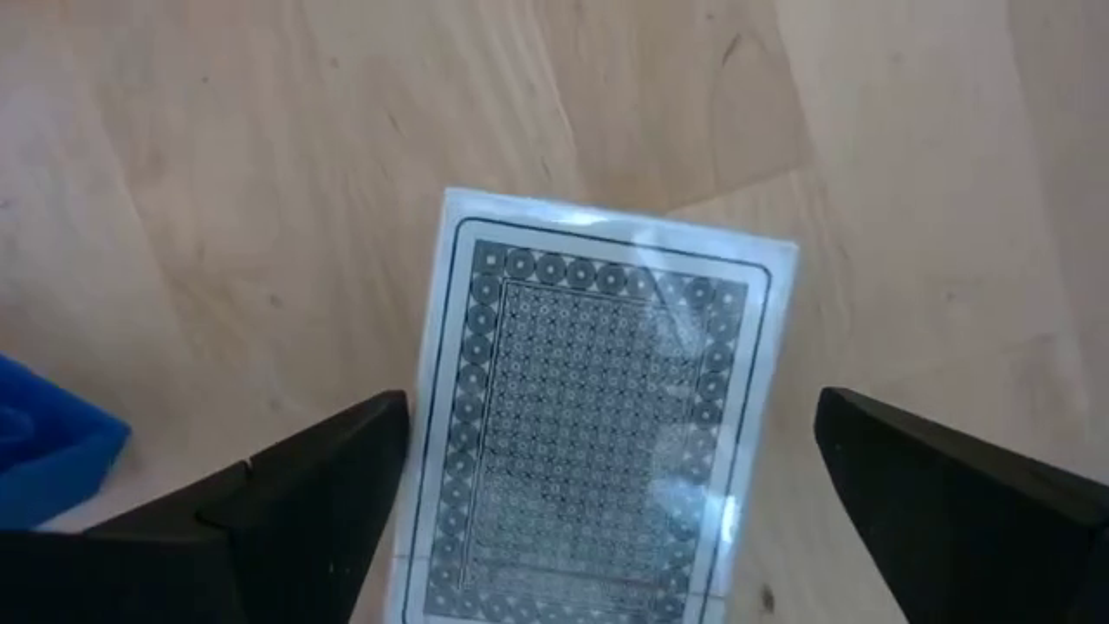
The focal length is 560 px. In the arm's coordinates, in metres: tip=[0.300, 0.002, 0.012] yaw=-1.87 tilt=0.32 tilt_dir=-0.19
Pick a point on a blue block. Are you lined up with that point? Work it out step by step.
Blue block: pixel (63, 439)
Spot straight below the gripper: (611, 409)
Error right in the picture ~ -0.111 m
Error up in the picture ~ -0.008 m
Picture right, in the arm's axes = (cos(yaw), sin(yaw)) = (cos(-1.87), sin(-1.87)) = (-0.295, -0.956)
Picture up, in the arm's axes = (-sin(yaw), cos(yaw)) = (0.956, -0.295)
Move = error right * picture right + error up * picture up = -0.111 * (-0.295, -0.956) + (-0.008) * (0.956, -0.295) = (0.025, 0.108) m
Goal = tip + move = (0.300, 0.002) + (0.025, 0.108) = (0.325, 0.110) m
Length of the move = sqrt(0.025**2 + 0.108**2) = 0.111 m
Lined up (within 0.02 m)? 0.111 >= 0.02, so no
